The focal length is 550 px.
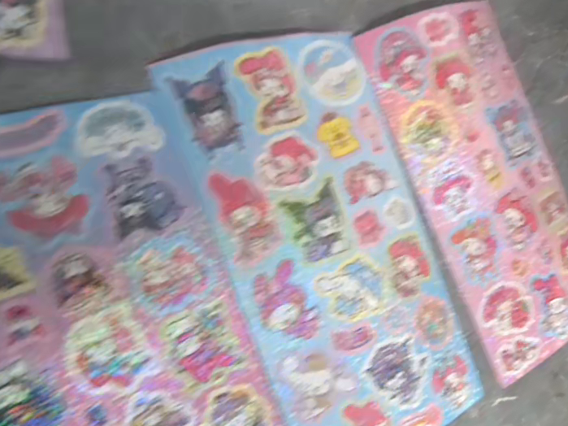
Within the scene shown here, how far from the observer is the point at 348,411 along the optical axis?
0.22 m

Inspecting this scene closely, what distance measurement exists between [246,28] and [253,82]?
24mm

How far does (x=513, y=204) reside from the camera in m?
0.26

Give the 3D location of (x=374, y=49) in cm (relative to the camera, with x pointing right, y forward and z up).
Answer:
(4.3, 25.3, 6.9)

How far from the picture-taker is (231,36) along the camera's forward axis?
0.24 metres

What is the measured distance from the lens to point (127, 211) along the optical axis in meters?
0.21

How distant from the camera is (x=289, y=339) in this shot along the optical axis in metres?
0.22

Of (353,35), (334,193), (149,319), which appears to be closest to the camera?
(149,319)

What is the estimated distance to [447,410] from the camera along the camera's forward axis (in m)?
0.23

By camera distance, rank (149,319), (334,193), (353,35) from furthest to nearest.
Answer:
(353,35), (334,193), (149,319)

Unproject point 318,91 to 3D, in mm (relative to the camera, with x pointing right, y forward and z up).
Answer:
(17, 241, 48)

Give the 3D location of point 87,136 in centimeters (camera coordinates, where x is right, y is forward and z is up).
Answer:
(-6.3, 21.5, 2.3)

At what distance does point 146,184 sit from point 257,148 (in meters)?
0.04

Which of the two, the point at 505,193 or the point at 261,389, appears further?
the point at 505,193

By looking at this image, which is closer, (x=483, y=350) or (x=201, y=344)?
(x=201, y=344)

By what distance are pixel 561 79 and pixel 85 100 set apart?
0.24 meters

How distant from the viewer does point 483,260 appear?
249 millimetres

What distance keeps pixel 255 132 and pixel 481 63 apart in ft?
0.40

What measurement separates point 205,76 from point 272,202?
51 millimetres

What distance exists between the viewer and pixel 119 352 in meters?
0.20

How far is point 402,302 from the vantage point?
9.18 inches
